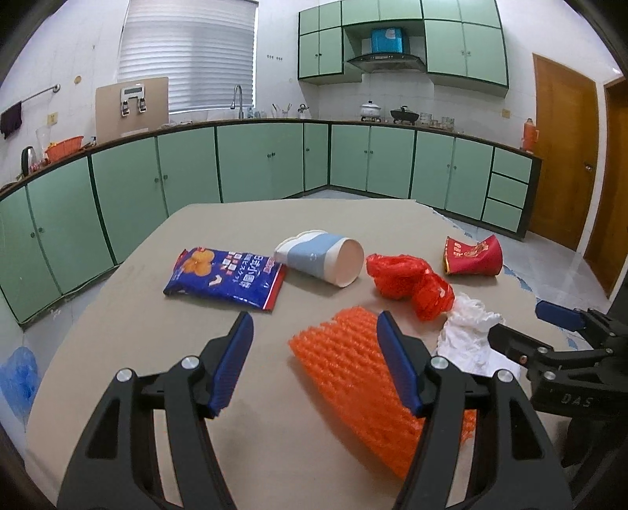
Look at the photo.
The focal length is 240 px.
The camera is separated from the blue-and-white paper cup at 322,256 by 9.0in.
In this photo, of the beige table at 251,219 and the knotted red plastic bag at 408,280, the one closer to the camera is the knotted red plastic bag.
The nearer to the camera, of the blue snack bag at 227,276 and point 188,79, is the blue snack bag at 227,276.
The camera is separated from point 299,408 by 5.1in.
